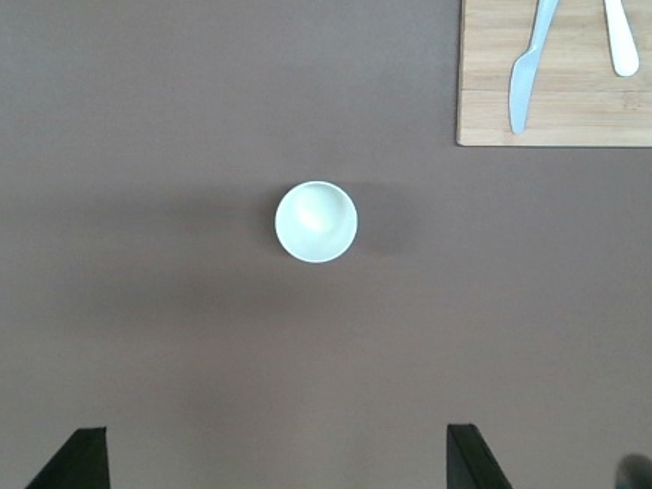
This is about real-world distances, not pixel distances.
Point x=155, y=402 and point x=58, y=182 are 27.0cm apart.
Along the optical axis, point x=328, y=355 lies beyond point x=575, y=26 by 9.6cm.
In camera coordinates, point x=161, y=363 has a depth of 65.4cm.
